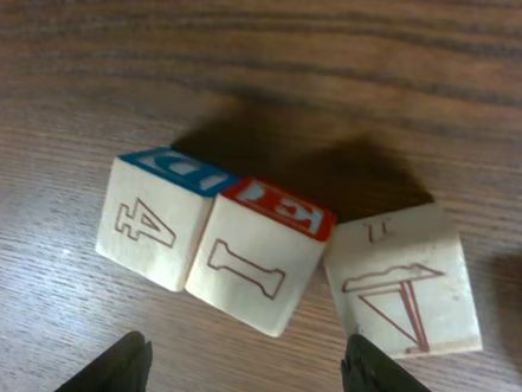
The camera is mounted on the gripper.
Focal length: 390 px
(1) Which side of the frame must the blue-topped cube at (159, 219) be shifted toward so it is in line with the gripper?
A) right
B) left
Solution: A
(2) Horizontal direction for moving the pale cube at (407, 284) to the red-topped cube at (257, 256)? (left/right)
A) right
B) left
Solution: B
(3) To get to the pale cube at (407, 284), does the blue-topped cube at (159, 219) need to travel up or down in the frame?
A) down
B) up
Solution: A
(4) Should the gripper be moved down or up in the picture so that it moves toward the red-topped cube at (257, 256)?
A) down
B) up
Solution: B
